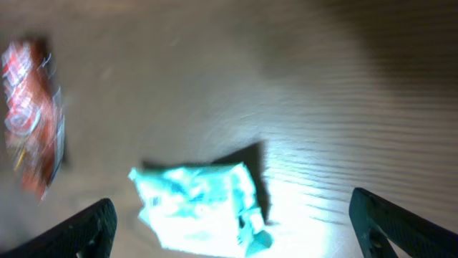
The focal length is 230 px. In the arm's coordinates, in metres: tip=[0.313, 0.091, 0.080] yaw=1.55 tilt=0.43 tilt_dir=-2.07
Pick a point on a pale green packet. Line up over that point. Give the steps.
Pale green packet: pixel (201, 211)
Spot straight below the gripper: (273, 147)
Gap right in the image ≈ -0.054 m
Gap up in the image ≈ -0.059 m
Image right, in the arm's axes = (cos(yaw), sin(yaw)) = (cos(1.55), sin(1.55)) = (0.021, 1.000)
Image up, in the arm's axes = (-sin(yaw), cos(yaw)) = (-1.000, 0.021)
Move = gap right · image right + gap up · image up = -0.054 · (0.021, 1.000) + (-0.059) · (-1.000, 0.021) = (0.058, -0.055) m
New position = tip + move = (0.313, 0.091) + (0.058, -0.055) = (0.371, 0.036) m
Distance to move = √(0.058² + (-0.055)²) = 0.080 m
Lined up to begin with (within 0.02 m)? 0.080 ≥ 0.02, so no
